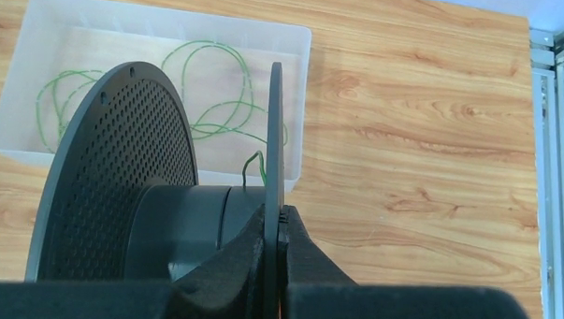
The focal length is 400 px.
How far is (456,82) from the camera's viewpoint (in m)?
0.494

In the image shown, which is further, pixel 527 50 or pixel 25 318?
pixel 527 50

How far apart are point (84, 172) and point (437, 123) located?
1.408 feet

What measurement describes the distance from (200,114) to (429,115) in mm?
269

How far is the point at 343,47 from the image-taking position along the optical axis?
19.47 inches

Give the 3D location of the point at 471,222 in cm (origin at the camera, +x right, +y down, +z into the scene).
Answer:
(21.5, 7.1, 44.7)

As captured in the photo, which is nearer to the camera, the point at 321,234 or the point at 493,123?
the point at 321,234

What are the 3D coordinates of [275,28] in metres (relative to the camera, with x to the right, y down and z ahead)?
(-0.007, -0.141, 0.437)

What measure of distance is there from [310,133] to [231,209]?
299 millimetres

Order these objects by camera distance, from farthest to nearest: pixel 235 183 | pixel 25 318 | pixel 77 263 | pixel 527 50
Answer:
pixel 527 50 > pixel 235 183 > pixel 77 263 > pixel 25 318

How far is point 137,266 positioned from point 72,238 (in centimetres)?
3.9

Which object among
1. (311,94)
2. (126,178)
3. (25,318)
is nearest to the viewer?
(25,318)

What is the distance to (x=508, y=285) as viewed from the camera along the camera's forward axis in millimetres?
431

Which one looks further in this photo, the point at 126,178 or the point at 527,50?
the point at 527,50

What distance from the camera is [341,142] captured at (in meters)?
0.460

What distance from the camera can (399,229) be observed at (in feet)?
1.437

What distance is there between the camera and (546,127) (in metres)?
0.516

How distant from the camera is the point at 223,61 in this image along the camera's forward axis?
18.53 inches

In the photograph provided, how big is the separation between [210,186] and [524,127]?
45.0 cm

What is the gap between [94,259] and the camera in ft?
0.445

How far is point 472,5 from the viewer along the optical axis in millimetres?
525

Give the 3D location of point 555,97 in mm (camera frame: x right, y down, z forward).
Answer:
(370, -84, 530)

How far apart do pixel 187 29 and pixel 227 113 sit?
0.104 metres
